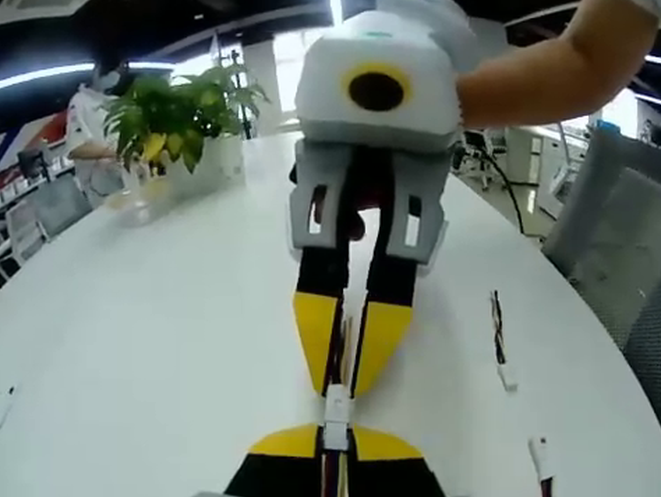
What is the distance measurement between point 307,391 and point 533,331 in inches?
6.69

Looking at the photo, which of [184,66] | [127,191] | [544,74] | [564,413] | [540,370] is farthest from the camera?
[184,66]

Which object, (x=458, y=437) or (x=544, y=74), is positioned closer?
(x=458, y=437)

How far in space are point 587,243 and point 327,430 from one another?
1.020ft

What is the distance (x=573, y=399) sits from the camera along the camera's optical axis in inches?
4.67

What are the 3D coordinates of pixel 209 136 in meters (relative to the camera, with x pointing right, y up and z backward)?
(-0.261, 0.252, -0.576)

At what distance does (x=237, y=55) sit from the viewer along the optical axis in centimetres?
174.1

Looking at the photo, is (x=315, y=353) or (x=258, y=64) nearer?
(x=315, y=353)

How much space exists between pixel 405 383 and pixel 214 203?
0.50 m

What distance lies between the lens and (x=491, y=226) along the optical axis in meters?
0.34

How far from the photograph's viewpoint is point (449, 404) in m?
0.14

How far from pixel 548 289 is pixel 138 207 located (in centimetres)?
74.0

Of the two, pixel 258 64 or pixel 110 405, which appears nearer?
pixel 110 405

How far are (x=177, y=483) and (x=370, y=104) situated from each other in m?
0.21

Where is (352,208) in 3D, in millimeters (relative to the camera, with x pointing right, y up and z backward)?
(12, 22, -164)

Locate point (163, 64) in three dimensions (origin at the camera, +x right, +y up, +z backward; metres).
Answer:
(-3.109, 3.588, -4.108)

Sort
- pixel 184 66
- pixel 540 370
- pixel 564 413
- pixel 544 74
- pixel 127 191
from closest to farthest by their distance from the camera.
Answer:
pixel 564 413
pixel 540 370
pixel 544 74
pixel 127 191
pixel 184 66

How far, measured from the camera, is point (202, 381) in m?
0.17

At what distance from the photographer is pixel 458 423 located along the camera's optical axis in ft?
0.42

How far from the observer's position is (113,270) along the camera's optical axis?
354 millimetres

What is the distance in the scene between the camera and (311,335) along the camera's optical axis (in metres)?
0.13

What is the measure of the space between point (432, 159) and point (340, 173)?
0.167ft

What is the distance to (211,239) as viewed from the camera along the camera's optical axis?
1.251 feet
